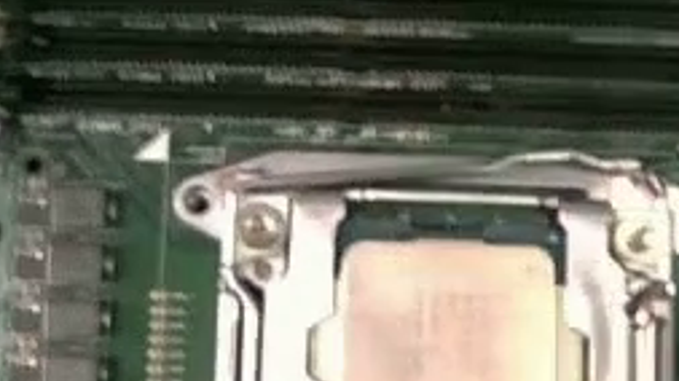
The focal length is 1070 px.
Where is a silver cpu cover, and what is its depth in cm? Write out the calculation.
Pixel: (446, 371)
Endpoints: (219, 354), (672, 365)
Size in the image = √((672 − 219)² + (365 − 354)²) = 453 px
Real size ≈ 8.2 cm
Distance from the camera = focal length × real size / size in the image = 1070 × 8.2 / 453 = 19.4 cm
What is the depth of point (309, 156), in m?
0.20
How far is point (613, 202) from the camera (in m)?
0.20
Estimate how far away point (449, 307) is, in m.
0.19
